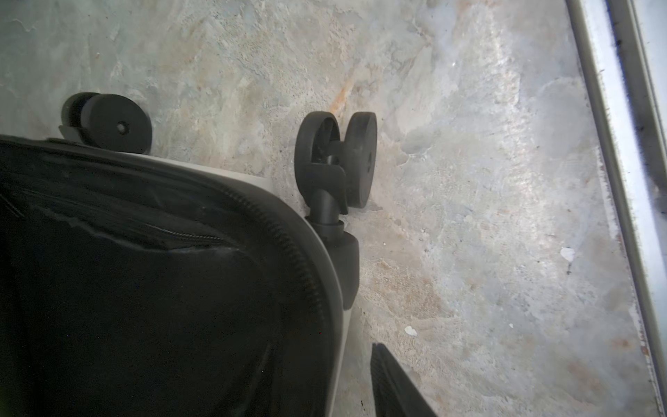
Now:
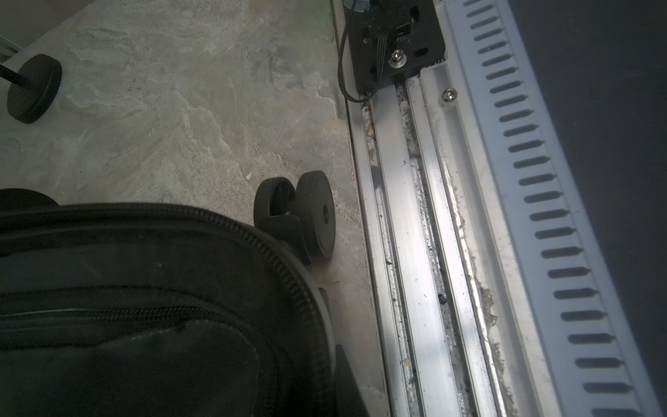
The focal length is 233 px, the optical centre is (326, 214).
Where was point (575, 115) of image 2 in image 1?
out of view
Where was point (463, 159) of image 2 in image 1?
out of view
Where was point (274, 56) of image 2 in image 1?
out of view
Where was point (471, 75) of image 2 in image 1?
out of view
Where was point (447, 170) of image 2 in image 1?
out of view
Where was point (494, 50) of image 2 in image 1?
out of view
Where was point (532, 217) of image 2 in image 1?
out of view
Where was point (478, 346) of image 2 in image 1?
out of view
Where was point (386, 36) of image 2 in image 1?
moved
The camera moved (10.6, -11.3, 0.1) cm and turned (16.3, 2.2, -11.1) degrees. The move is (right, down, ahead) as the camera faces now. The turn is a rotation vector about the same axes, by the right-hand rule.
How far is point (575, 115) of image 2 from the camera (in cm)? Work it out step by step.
Same point in image 1: out of view, so can't triangulate
Estimated depth ≈ 14.7 cm
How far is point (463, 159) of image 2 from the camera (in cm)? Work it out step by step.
Same point in image 1: out of view, so can't triangulate
Estimated depth ≈ 16.3 cm
